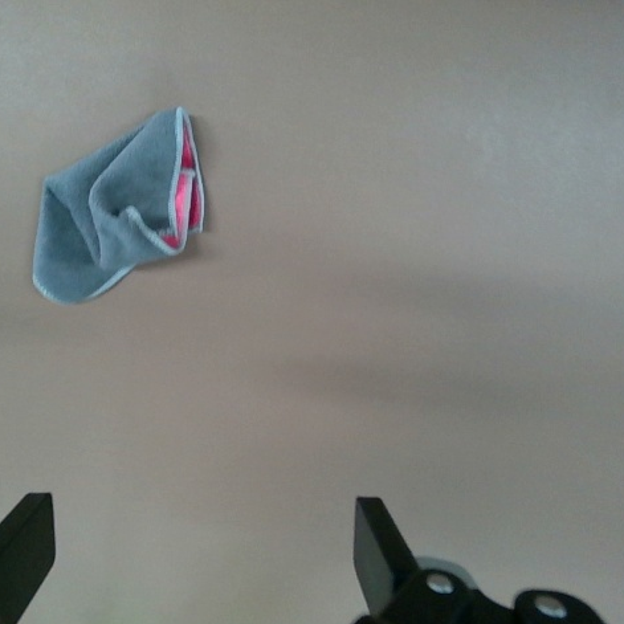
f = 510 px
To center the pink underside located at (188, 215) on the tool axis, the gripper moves 1.3 in to the left and 4.6 in up.
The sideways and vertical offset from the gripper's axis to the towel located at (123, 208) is 3.3 in to the left and 4.7 in up.
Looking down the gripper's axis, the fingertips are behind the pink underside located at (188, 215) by 11.9 in.
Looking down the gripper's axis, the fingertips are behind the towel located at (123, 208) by 10.7 in.
